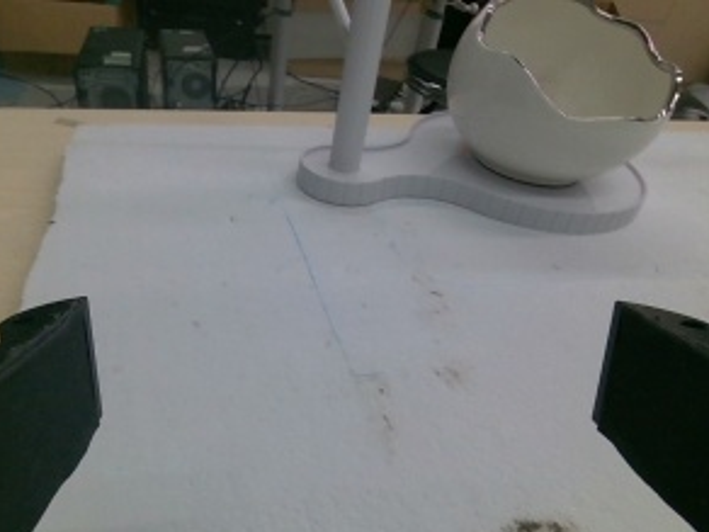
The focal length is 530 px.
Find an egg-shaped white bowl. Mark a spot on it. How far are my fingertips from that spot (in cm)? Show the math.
Where the fingertips would meet: pixel (338, 326), depth ≈ 11.4 cm
Egg-shaped white bowl: pixel (564, 83), depth ≈ 37.6 cm
Forward = object depth − fingertip depth = 37.6 − 11.4 = 26.2 cm
Right of the fingertips ≈ 18.5 cm
Down from the fingertips ≈ -15.7 cm
Distance = √(forward² + right² + down²) = √(26.2² + 18.5² + (-15.7)²) = 35.7 cm
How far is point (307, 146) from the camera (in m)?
0.393
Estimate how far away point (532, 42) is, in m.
0.360
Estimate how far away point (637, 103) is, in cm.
33.8
